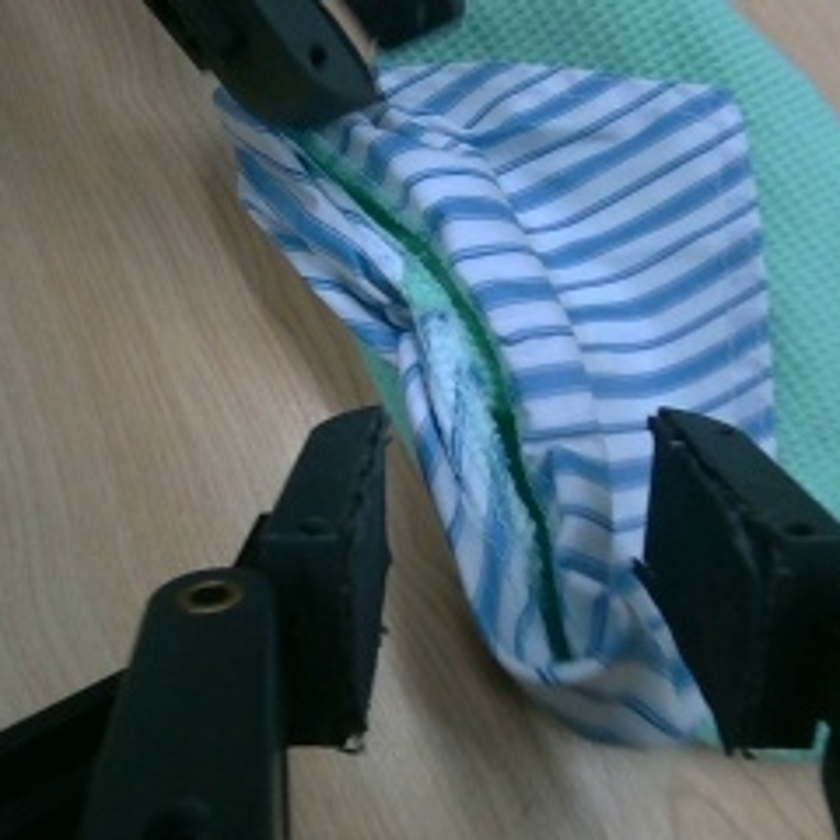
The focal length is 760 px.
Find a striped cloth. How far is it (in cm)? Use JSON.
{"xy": [530, 260], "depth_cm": 13.0}
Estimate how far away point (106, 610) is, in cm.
12.8
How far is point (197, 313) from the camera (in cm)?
15.2
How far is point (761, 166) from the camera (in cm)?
16.1
